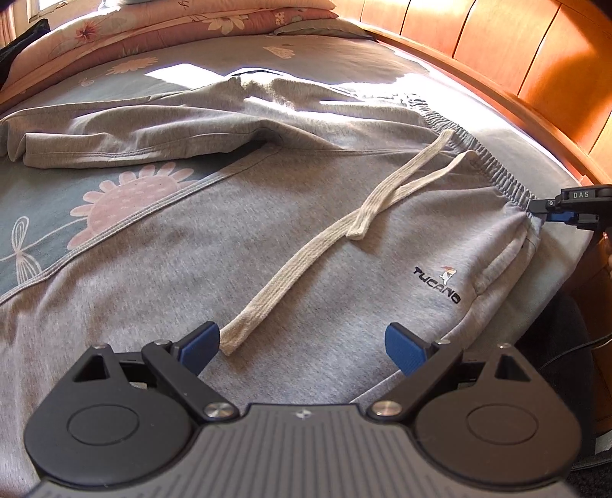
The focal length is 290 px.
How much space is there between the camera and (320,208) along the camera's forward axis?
0.248 m

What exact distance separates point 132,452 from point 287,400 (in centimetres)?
13.0

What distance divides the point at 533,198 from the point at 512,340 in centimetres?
20.7

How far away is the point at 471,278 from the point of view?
222mm

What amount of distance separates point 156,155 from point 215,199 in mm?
113

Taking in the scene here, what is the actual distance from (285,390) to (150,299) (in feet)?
0.372

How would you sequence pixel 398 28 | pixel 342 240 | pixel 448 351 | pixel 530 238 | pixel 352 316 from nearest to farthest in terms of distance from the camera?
pixel 448 351 → pixel 352 316 → pixel 342 240 → pixel 530 238 → pixel 398 28

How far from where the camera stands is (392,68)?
617mm

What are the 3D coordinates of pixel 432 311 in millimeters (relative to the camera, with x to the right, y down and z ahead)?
(98, 40, 199)

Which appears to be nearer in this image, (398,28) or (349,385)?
(349,385)

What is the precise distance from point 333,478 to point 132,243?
22.7 centimetres

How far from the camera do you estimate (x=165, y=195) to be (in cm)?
24.6

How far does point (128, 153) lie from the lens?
279 millimetres

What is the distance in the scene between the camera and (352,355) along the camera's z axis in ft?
0.582

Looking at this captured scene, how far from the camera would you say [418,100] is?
0.405 meters

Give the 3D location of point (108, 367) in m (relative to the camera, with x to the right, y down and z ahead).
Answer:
(-0.063, 0.035, 0.072)

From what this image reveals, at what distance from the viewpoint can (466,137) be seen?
0.320 m

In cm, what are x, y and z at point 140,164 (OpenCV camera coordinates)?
(-18.8, -10.9, 27.9)

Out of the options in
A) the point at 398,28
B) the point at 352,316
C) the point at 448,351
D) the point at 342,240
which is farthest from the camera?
the point at 398,28

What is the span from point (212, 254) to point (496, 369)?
0.193 m

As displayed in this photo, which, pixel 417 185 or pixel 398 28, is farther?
pixel 398 28

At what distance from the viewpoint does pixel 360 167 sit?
285 millimetres

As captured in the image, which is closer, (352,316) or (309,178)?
(352,316)
